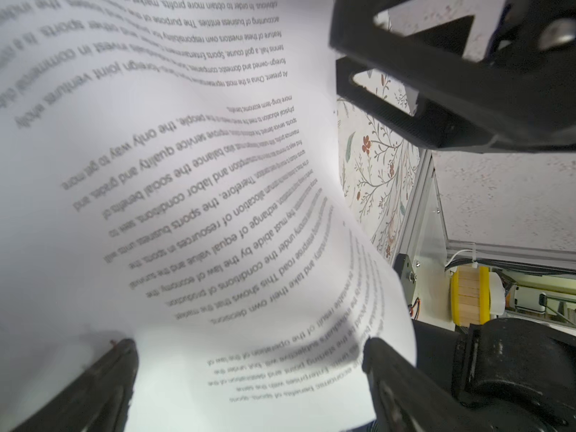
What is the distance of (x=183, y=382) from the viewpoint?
9.9cm

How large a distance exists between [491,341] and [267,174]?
26.4cm

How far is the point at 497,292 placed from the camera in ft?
2.195

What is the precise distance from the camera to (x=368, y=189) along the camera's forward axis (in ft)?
0.880

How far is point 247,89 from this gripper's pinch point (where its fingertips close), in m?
0.120

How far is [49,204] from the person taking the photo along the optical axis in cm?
6.5

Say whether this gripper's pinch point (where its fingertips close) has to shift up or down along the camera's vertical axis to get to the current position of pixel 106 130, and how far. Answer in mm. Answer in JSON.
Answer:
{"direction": "up", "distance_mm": 77}

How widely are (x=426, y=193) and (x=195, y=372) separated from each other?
1.497ft

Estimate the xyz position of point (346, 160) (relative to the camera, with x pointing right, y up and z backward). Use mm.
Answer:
(51, 47, -228)

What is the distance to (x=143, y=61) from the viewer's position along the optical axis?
8.5cm

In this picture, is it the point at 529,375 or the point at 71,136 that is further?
the point at 529,375

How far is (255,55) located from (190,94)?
5.3 cm

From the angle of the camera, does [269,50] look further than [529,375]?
No

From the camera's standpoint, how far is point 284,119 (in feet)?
0.474

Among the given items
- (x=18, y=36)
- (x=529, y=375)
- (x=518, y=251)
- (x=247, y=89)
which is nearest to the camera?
(x=18, y=36)

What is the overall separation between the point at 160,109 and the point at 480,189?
0.580 m

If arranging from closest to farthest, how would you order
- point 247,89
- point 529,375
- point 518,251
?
1. point 247,89
2. point 529,375
3. point 518,251

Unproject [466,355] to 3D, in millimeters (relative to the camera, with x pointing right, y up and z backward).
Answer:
(164, -123, -254)

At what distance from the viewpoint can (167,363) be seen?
0.094 meters

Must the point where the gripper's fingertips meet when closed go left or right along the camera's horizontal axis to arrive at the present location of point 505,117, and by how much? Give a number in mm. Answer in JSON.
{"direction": "right", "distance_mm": 79}

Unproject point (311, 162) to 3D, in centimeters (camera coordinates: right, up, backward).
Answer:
(1.3, 3.2, -15.5)

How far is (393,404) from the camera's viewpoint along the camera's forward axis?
85mm

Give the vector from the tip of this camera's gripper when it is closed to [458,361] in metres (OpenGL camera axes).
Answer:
(0.173, -0.078, -0.162)

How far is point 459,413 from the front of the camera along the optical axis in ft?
0.211

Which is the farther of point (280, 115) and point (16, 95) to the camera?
point (280, 115)

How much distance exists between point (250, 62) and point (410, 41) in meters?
0.078

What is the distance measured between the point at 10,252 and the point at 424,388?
123mm
